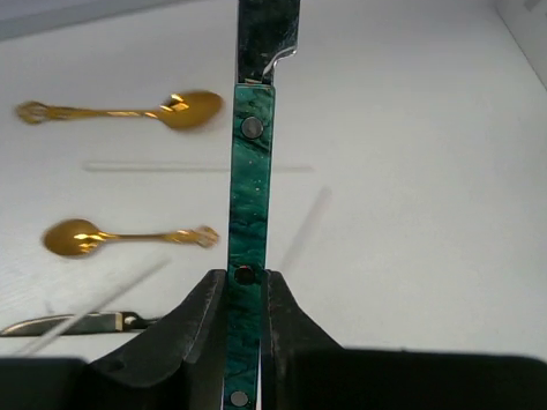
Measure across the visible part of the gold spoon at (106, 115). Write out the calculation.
Actual size ≈ 19.5 cm
Opposite edges: (24, 121), (221, 108)
Size in the image = √((221 − 24)² + (121 − 108)²) = 197 px
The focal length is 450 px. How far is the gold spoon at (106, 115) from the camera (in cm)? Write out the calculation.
Depth = focal length × actual size ÷ size in the image = 450 × 19.5 ÷ 197 = 44.5 cm
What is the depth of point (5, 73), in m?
0.453
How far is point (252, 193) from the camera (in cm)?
13.4
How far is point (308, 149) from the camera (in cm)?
49.5
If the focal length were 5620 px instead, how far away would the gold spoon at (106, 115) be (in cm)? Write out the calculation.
Depth = focal length × actual size ÷ size in the image = 5620 × 19.5 ÷ 197 = 556.3 cm
